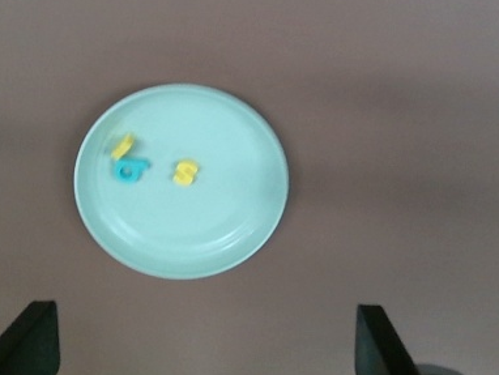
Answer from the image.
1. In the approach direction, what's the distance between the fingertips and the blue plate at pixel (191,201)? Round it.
33 centimetres
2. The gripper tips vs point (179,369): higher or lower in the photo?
higher
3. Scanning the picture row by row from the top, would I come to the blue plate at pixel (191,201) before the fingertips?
yes
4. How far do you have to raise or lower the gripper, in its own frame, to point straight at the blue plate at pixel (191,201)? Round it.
5 centimetres down
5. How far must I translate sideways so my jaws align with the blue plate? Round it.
4 centimetres left
